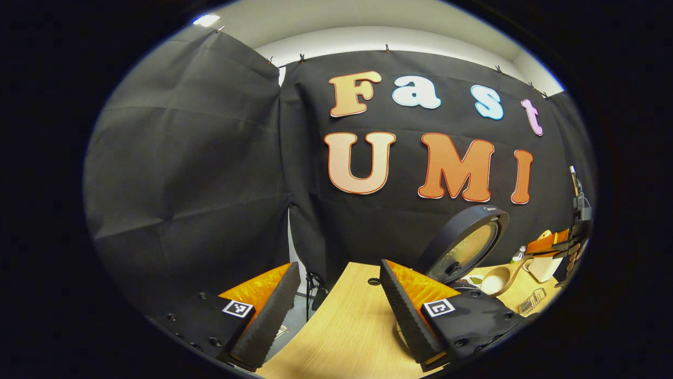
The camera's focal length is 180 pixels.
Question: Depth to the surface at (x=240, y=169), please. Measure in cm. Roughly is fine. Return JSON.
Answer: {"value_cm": 61}

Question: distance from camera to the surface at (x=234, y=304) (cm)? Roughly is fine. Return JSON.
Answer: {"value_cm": 6}

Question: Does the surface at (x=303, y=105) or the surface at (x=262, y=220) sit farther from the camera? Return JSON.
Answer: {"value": "surface at (x=303, y=105)"}

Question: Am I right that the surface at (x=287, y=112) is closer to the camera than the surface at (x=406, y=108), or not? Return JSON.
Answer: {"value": false}

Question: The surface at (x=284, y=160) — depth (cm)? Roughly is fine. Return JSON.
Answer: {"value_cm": 89}

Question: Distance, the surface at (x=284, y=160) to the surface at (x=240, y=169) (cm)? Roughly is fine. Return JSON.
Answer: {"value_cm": 31}

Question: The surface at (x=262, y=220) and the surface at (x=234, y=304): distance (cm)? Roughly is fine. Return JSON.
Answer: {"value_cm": 71}

